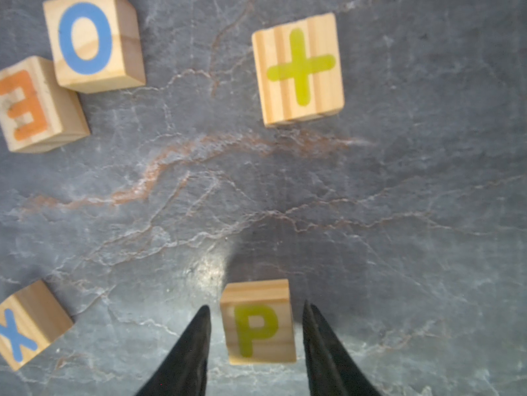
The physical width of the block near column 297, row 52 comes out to 2.9 centimeters.
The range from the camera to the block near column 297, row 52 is 7.7 centimeters.
